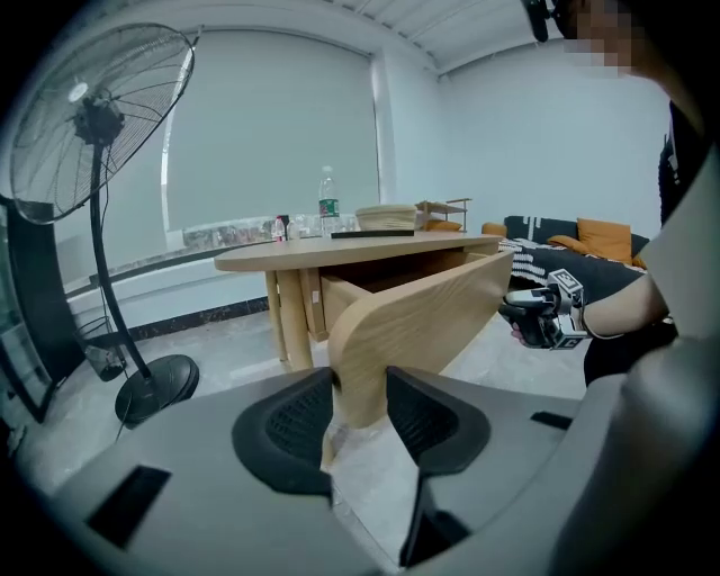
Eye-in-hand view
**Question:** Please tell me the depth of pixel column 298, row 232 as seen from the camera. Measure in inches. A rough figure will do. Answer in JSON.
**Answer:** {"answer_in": 50}

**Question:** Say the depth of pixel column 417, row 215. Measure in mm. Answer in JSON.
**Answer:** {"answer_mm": 1673}

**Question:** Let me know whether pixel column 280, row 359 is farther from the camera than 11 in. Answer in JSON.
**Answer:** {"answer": true}

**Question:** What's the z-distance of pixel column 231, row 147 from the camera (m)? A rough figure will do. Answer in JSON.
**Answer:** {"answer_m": 0.88}

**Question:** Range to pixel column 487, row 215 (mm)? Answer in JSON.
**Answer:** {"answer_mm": 1721}

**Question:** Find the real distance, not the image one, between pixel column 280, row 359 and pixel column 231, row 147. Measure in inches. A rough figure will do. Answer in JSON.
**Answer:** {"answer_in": 58}

